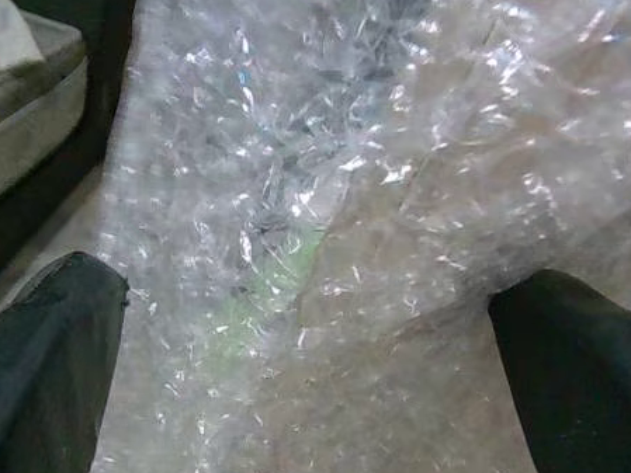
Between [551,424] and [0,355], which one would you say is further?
[551,424]

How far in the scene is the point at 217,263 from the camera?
0.102m

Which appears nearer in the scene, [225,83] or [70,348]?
[70,348]

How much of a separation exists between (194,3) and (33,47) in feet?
3.427

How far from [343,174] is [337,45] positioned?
1.9 centimetres

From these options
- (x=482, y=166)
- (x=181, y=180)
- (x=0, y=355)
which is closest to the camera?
(x=0, y=355)

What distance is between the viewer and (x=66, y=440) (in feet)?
0.218

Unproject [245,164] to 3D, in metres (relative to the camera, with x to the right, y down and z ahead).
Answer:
(-0.012, -0.012, 0.096)

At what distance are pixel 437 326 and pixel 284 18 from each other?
5.4 centimetres

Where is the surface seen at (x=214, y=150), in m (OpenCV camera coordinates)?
(-0.018, -0.015, 0.098)

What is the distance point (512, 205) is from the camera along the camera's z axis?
8.3 cm

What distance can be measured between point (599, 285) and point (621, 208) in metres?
0.017

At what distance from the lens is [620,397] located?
0.068 m

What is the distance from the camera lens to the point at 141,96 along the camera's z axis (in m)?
0.101

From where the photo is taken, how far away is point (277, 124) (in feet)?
0.302

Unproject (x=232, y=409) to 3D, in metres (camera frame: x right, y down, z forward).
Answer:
(-0.016, 0.033, 0.108)

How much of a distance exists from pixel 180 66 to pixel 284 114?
0.020 m

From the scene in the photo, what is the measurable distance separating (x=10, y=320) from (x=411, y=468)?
84 mm

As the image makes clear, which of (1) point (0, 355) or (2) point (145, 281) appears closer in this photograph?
(1) point (0, 355)

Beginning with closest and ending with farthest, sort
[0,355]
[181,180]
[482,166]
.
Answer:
[0,355]
[482,166]
[181,180]

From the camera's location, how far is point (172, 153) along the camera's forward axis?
10.1 centimetres

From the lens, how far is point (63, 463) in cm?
6.6

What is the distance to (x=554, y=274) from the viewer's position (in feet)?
0.292
